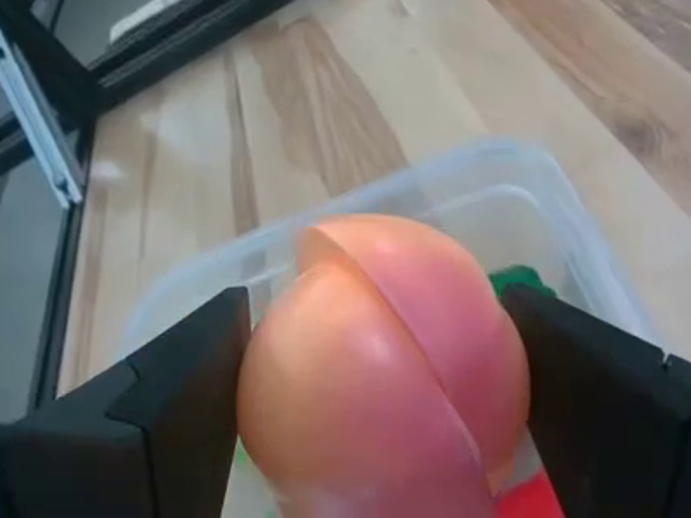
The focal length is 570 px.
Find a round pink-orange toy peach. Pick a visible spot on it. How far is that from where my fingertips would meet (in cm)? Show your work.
Where the fingertips would meet: pixel (376, 306), depth ≈ 10.9 cm
Round pink-orange toy peach: pixel (385, 361), depth ≈ 7.5 cm
Forward = object depth - fingertip depth = 7.5 - 10.9 = -3.4 cm
Right of the fingertips ≈ -0.2 cm
Down from the fingertips ≈ 0.2 cm
Straight-line distance = sqrt(forward^2 + right^2 + down^2) = sqrt((-3.4)^2 + (-0.2)^2 + 0.2^2) = 3.4 cm
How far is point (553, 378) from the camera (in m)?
0.09
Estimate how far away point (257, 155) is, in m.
0.37
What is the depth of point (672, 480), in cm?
6.2
